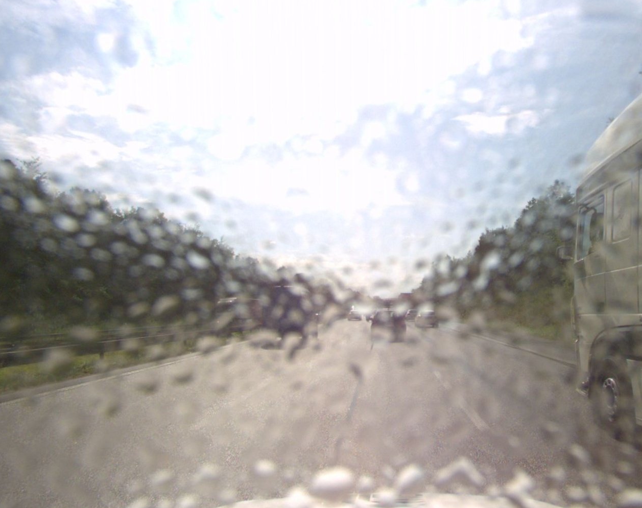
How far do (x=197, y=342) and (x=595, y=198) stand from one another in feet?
60.9

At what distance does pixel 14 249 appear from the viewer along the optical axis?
49.2m

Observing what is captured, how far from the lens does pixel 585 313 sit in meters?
6.21

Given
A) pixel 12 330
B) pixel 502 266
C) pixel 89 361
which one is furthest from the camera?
pixel 502 266

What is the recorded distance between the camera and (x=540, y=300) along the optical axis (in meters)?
37.9

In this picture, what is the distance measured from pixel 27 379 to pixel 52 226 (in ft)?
170

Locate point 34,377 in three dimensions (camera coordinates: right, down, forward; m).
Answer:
(-6.04, 2.68, 11.23)

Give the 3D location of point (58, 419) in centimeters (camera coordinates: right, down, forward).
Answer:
(-365, 235, 732)

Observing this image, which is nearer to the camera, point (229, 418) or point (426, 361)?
point (229, 418)

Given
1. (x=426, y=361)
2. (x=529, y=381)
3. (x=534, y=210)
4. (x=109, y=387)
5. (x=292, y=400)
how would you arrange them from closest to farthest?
1. (x=292, y=400)
2. (x=529, y=381)
3. (x=109, y=387)
4. (x=426, y=361)
5. (x=534, y=210)

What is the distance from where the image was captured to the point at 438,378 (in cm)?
1047

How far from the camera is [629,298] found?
4.93 meters

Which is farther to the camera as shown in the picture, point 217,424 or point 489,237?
point 489,237

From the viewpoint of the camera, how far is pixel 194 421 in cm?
673

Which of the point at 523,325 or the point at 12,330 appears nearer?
the point at 523,325

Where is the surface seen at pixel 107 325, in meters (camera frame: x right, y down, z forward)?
(-23.70, 8.33, 59.04)

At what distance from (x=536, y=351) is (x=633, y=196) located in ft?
40.2

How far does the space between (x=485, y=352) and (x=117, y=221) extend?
217ft

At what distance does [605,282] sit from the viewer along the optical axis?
553 cm

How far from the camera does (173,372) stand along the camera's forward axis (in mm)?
12930

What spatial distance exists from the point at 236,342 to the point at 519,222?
5690 cm

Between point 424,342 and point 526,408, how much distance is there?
595 inches

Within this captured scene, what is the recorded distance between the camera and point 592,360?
19.6ft
